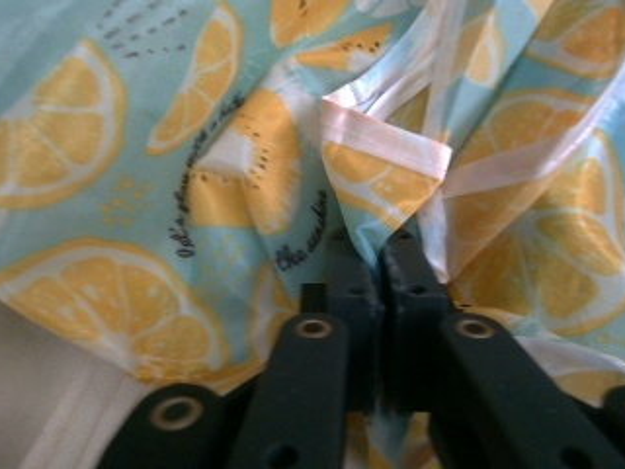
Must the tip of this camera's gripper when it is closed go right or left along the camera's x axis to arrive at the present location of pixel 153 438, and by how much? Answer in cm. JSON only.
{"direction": "left", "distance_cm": 3.4}

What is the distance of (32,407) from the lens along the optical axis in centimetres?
9.8

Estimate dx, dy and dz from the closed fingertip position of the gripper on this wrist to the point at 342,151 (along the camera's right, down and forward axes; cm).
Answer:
(-0.8, -2.6, -1.4)

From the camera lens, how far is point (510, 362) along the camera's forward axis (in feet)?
0.198

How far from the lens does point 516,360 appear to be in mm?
61

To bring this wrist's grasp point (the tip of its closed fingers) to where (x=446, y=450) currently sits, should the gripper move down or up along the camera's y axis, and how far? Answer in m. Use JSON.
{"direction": "down", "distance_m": 0.030}

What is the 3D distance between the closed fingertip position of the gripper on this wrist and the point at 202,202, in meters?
0.045

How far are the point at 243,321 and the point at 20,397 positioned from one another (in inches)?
2.10

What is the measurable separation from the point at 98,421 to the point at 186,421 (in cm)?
6.2

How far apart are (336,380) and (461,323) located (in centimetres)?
2.6

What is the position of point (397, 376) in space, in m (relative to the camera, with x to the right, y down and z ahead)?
(0.016, 0.027, 0.080)

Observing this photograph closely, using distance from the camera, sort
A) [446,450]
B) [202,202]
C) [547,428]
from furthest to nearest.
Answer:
[202,202], [446,450], [547,428]

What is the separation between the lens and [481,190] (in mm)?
110

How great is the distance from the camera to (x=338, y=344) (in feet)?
0.216

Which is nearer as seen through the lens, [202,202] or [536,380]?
[536,380]

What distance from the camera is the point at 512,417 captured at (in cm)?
4.9

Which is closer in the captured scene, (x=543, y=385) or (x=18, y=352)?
(x=543, y=385)

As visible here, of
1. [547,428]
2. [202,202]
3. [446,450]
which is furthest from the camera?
[202,202]

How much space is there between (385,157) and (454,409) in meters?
0.057

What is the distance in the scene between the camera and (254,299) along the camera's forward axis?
0.326ft

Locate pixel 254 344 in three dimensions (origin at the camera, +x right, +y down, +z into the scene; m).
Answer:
(-0.013, 0.025, 0.098)

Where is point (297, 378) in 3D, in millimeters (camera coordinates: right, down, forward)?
(-2, 20, 59)

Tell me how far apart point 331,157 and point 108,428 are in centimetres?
8.3

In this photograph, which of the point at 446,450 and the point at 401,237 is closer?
the point at 446,450

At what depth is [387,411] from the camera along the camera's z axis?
8.4 cm

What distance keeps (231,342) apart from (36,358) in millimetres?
47

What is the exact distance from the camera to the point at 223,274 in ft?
0.323
